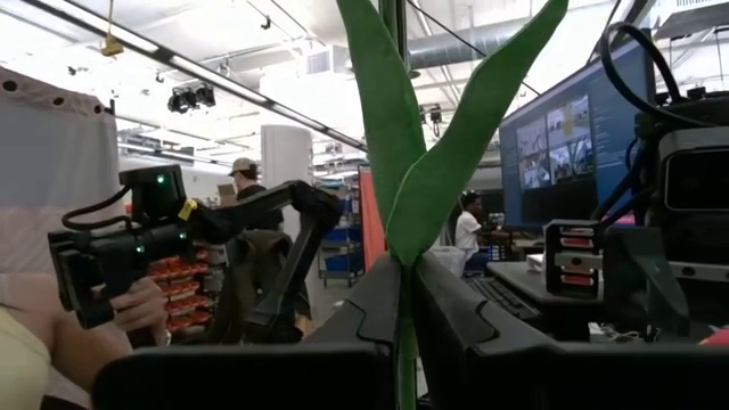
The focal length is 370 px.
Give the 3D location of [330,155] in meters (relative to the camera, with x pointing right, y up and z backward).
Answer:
(-0.487, 0.644, -4.692)

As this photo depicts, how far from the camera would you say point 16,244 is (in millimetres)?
1444

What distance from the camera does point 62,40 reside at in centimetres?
337.8

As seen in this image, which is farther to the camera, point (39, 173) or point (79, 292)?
point (39, 173)

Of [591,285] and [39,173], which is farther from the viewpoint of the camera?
[39,173]

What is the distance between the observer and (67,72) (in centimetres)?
365.0

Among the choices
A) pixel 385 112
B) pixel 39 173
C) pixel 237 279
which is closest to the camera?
pixel 385 112

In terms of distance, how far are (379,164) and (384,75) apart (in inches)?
1.08

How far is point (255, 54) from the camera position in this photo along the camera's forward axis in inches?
154.78

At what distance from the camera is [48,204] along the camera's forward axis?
1580mm

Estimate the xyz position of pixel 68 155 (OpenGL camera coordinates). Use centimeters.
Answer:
(-138.9, 23.5, -168.5)

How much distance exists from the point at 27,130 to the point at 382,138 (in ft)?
6.725

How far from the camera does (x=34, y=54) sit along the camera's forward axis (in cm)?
342.4

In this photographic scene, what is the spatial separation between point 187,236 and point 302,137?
349.6cm

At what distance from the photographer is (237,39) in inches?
143.97

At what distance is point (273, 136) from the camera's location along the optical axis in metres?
3.694

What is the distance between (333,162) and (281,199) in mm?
3994

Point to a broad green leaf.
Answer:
(439,148)
